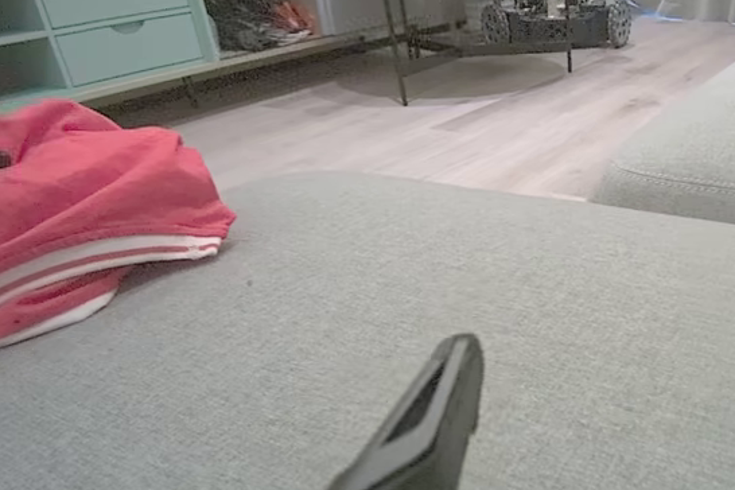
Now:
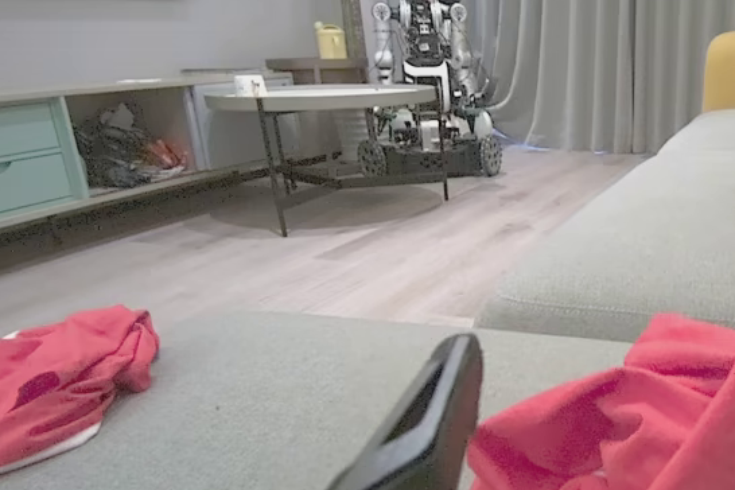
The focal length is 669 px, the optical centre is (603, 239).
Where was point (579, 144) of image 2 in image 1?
[716, 14]
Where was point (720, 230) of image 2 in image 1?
out of view
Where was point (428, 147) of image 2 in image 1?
[553, 14]
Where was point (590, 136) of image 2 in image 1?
[728, 5]
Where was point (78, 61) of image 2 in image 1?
out of view
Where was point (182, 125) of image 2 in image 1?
out of view
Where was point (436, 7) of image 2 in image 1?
out of view
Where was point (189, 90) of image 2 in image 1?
out of view
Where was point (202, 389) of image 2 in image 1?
[241, 257]
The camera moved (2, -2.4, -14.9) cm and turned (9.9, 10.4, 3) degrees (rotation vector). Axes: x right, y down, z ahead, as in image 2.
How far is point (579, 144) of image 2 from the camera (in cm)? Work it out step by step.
In image 1: (716, 14)
Lens distortion: small
With the camera's turn undone = (716, 14) rotated by (-9.9, -10.4, -3) degrees = (583, 137)
Parallax in y = 137 - 144 = -7 px, too small to triangulate
Depth ≈ 381.3 cm
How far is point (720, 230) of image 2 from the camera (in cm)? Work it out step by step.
In image 1: out of view, so can't triangulate
Depth ≈ 91.9 cm
